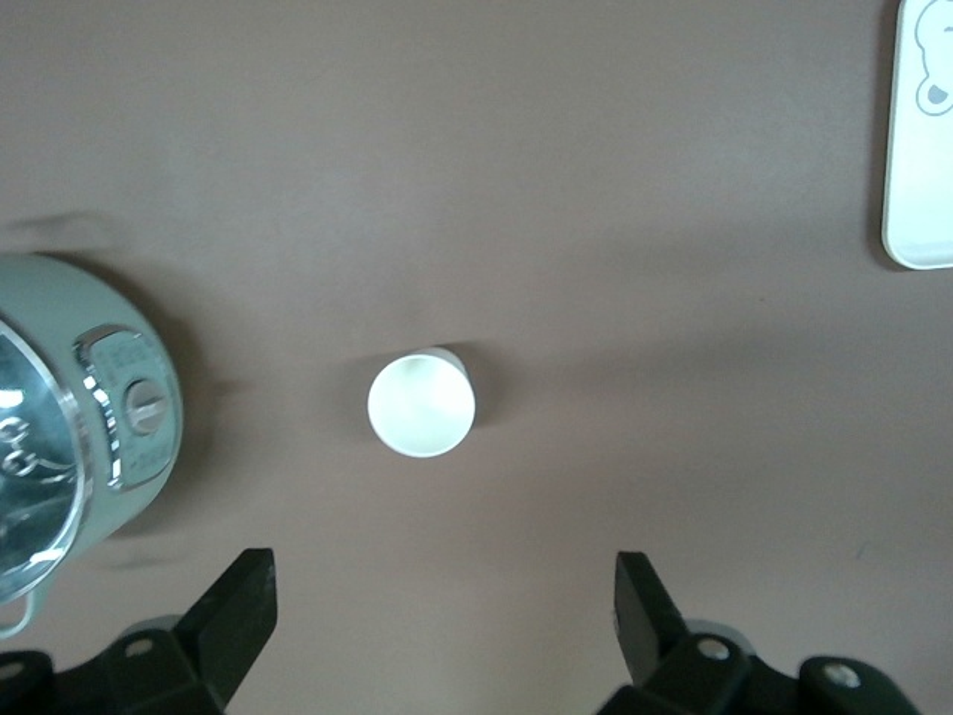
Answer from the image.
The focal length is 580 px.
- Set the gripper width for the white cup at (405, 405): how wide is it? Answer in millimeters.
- Approx. 79 millimeters
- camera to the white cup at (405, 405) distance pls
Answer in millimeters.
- Approx. 437 millimeters
